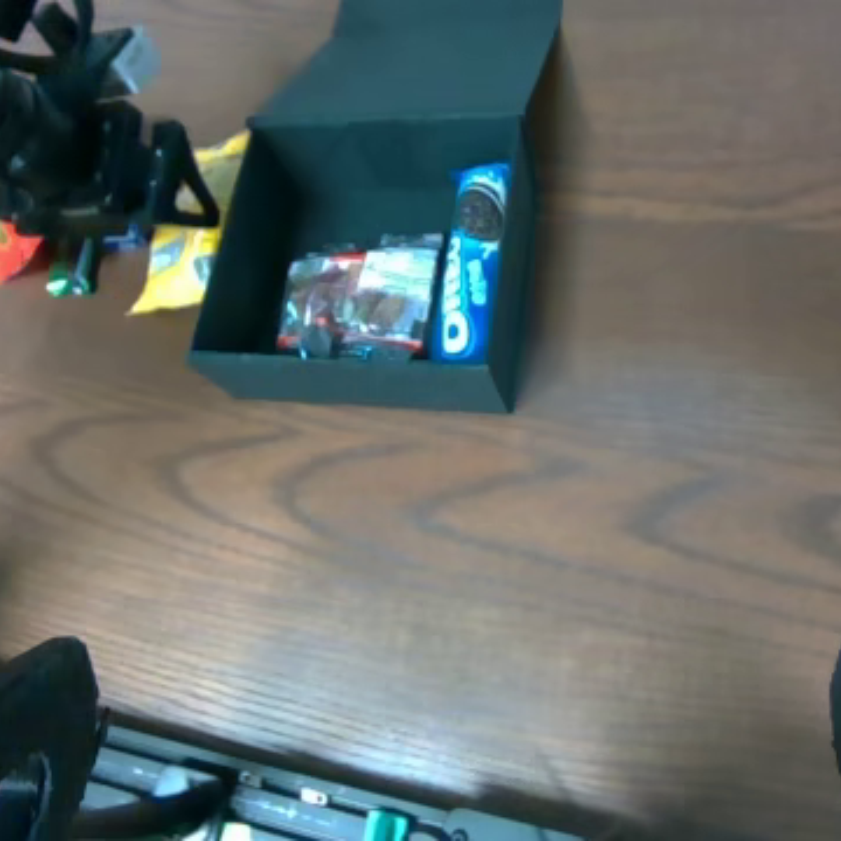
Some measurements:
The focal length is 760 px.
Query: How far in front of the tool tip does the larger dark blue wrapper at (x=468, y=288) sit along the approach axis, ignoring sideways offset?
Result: About 40.9 cm
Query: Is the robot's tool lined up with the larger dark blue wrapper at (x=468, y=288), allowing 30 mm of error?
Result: No
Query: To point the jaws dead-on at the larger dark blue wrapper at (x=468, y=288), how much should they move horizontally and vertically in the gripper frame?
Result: Right: 0.7 cm, then down: 5.7 cm
